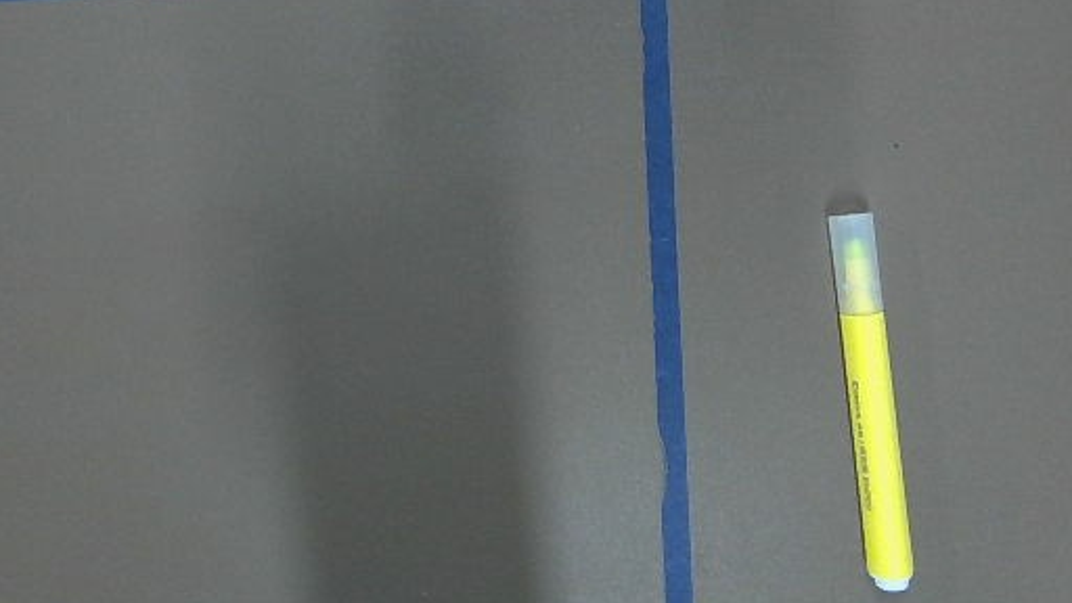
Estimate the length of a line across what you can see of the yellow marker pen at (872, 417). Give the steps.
Physical size ≈ 13.6 cm
Opposite edges: (849, 214), (892, 590)
Apparent size = √((892 - 849)² + (590 - 214)²) = 378 px
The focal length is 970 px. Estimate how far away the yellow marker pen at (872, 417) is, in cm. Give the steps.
Depth = focal length × physical size / apparent size = 970 × 13.6 / 378 = 34.9 cm
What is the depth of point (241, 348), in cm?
37.3
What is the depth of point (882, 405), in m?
0.349
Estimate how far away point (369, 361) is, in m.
0.370
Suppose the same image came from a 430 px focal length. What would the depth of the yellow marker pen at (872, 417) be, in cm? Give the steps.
Depth = focal length × physical size / apparent size = 430 × 13.6 / 378 = 15.5 cm
